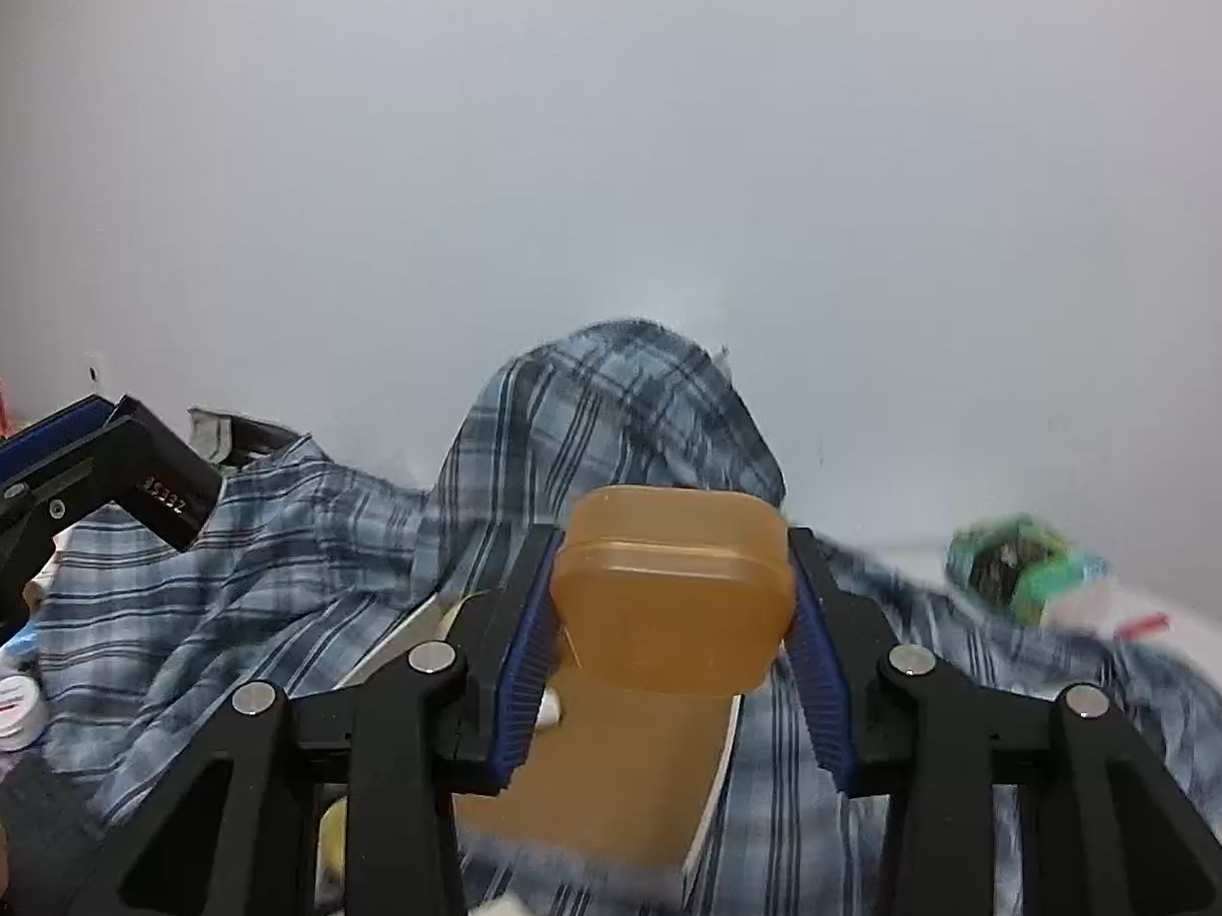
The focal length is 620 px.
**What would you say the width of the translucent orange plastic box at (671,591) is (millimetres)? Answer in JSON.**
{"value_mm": 40}

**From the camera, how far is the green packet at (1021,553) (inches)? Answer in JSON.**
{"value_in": 17.1}

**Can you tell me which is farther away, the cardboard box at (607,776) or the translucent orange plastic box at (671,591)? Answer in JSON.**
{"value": "cardboard box"}

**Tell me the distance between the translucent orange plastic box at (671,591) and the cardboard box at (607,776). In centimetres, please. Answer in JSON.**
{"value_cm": 29.7}

